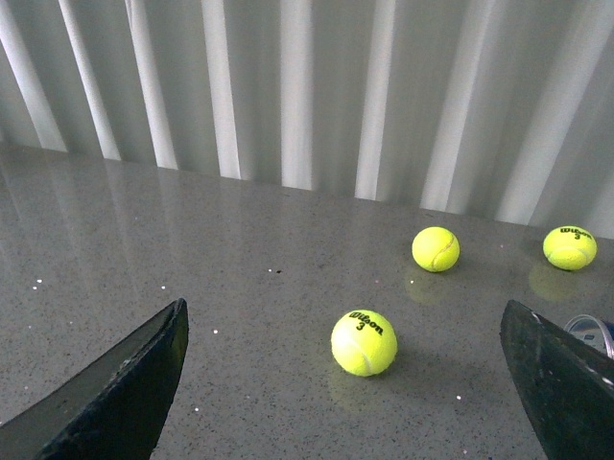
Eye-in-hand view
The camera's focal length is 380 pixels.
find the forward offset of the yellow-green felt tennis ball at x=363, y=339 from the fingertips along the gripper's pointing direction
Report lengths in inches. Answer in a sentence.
Along the tool axis, the yellow-green felt tennis ball at x=363, y=339 sits beyond the tool tip by 7.8 inches.
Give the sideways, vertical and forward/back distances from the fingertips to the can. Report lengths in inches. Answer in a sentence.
The end effector reaches the can with its fingertips after moving 10.9 inches to the right, 7.9 inches down and 7.9 inches forward.
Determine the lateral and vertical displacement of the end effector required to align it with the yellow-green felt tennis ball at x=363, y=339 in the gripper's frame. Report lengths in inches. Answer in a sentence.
The alignment correction needed for the yellow-green felt tennis ball at x=363, y=339 in the tool frame is 1.8 inches to the right and 8.2 inches down.
